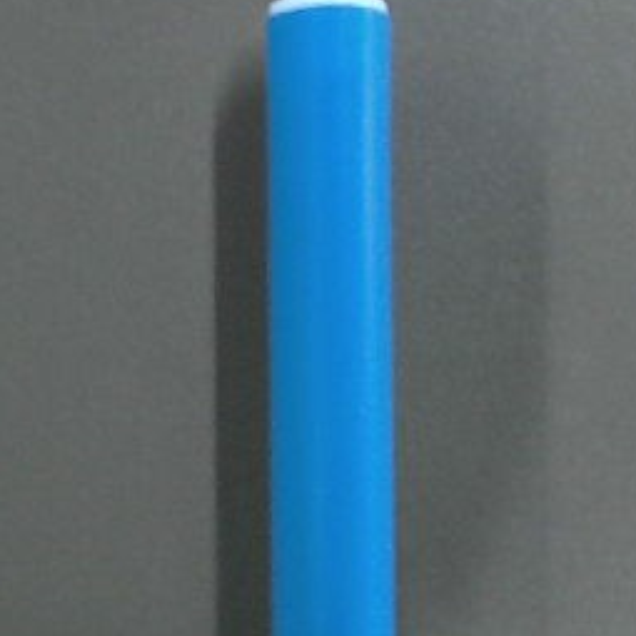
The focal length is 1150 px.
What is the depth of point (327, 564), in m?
0.142
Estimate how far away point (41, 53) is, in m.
0.165
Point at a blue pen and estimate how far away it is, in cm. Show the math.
Position in the image: (327, 33)
Endpoints: (272, 382), (390, 381)
Size in the image = sqrt((390 - 272)^2 + (382 - 381)^2) = 118 px
Physical size ≈ 1.5 cm
Distance = focal length * physical size / size in the image = 1150 * 1.5 / 118 = 14.6 cm
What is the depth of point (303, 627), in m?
0.144
